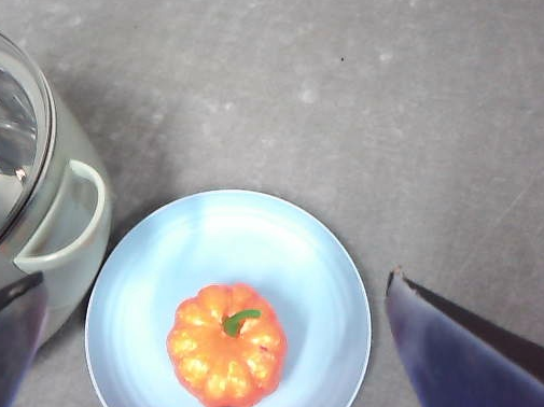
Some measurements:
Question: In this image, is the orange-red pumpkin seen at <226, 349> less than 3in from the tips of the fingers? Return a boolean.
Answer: False

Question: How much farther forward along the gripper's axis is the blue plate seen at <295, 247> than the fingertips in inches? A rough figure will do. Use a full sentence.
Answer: To be level with the blue plate seen at <295, 247>, the gripper must still advance 9in.

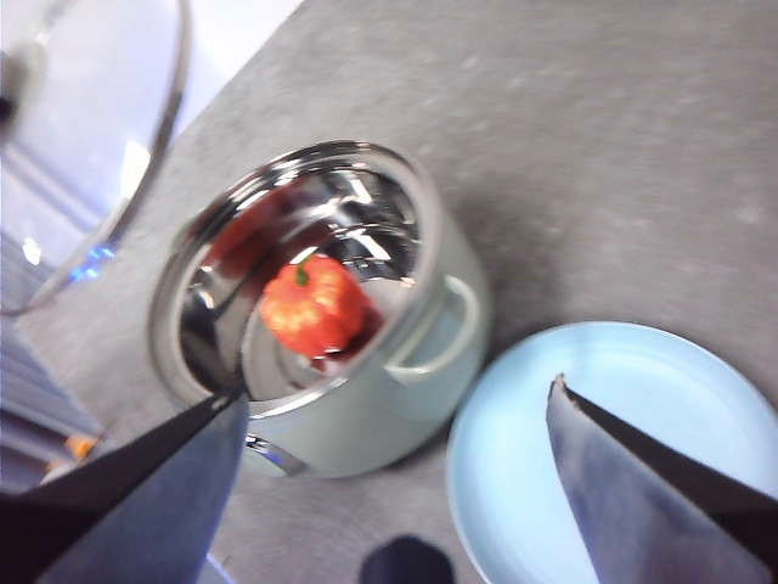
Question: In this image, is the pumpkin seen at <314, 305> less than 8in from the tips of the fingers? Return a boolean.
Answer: False

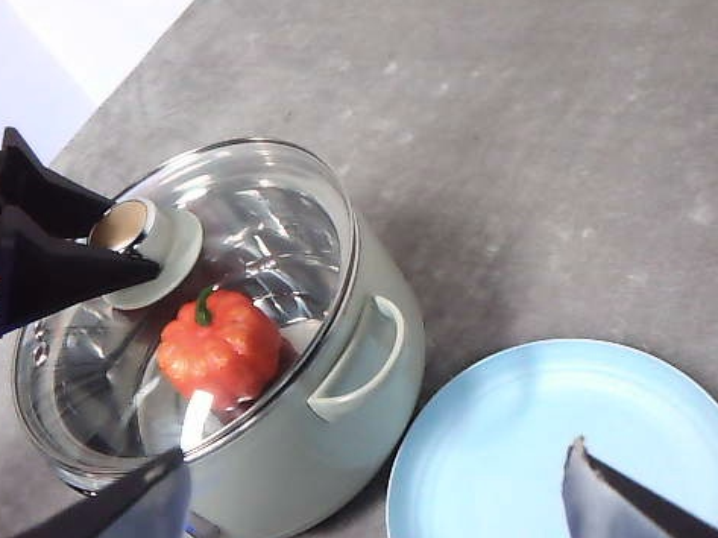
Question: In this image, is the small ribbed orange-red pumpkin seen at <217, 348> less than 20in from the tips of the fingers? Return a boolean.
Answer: True

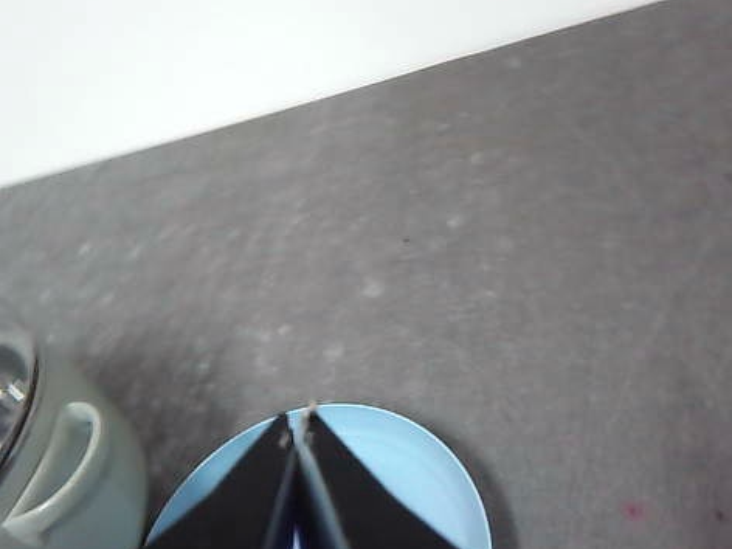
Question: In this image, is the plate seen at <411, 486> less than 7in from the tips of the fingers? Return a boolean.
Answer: False

